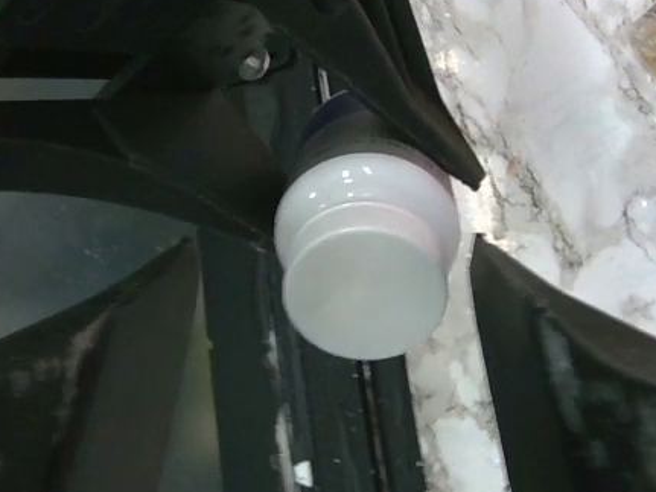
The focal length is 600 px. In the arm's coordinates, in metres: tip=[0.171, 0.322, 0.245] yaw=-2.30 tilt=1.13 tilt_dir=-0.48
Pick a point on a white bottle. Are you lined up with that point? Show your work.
White bottle: pixel (366, 235)
Spot straight below the gripper: (334, 255)
Gap right in the image ≈ 0.014 m
Gap up in the image ≈ 0.003 m
Image right, in the arm's axes = (cos(yaw), sin(yaw)) = (cos(-2.30), sin(-2.30)) = (-0.666, -0.746)
Image up, in the arm's axes = (-sin(yaw), cos(yaw)) = (0.746, -0.666)
Move = gap right · image right + gap up · image up = 0.014 · (-0.666, -0.746) + 0.003 · (0.746, -0.666) = (-0.007, -0.012) m
New position = tip + move = (0.171, 0.322) + (-0.007, -0.012) = (0.164, 0.310) m
Distance to move = √((-0.007)² + (-0.012)²) = 0.014 m
Lined up (within 0.02 m)? 0.014 < 0.02, so yes
